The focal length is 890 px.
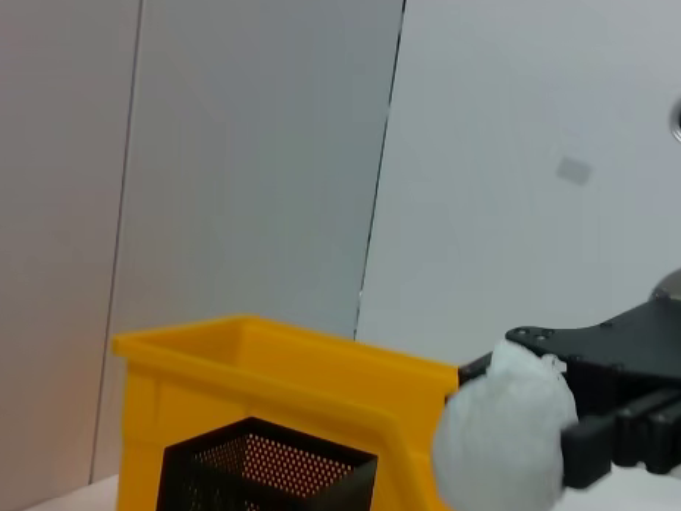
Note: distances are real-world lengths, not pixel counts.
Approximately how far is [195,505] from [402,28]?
26.58 inches

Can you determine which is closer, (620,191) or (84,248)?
(84,248)

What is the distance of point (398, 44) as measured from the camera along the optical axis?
941 mm

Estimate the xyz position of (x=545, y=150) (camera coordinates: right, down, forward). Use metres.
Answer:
(0.202, -0.104, 0.890)

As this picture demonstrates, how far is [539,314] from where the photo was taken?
35.41 inches

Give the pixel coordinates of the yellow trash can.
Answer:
(282, 376)

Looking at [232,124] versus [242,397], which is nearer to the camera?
[242,397]

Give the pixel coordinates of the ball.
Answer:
(504, 432)

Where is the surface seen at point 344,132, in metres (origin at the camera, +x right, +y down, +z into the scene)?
(0.004, -0.118, 0.866)

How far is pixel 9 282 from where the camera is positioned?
1.688 ft

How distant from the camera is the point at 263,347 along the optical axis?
0.62 meters

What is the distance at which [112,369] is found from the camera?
611mm

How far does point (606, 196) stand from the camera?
871 mm

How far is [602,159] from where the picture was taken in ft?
2.86

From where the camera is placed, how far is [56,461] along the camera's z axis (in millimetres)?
576

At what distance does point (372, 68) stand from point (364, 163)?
0.10 metres

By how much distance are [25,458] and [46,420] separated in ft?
0.08

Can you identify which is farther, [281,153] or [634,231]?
[634,231]

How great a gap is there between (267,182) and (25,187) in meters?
0.27
